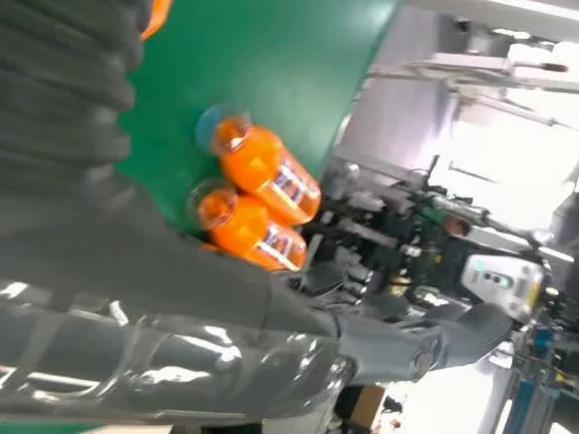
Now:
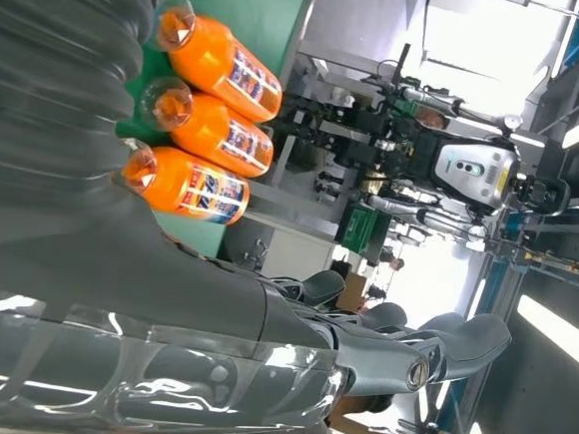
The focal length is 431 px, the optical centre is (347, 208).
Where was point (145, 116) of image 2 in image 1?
[189, 212]
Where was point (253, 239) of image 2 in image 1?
hidden
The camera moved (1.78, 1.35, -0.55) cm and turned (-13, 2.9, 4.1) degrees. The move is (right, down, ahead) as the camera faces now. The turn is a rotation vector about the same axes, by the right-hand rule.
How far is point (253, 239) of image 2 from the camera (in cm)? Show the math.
In image 1: hidden, so can't triangulate
Estimated depth ≈ 265.5 cm
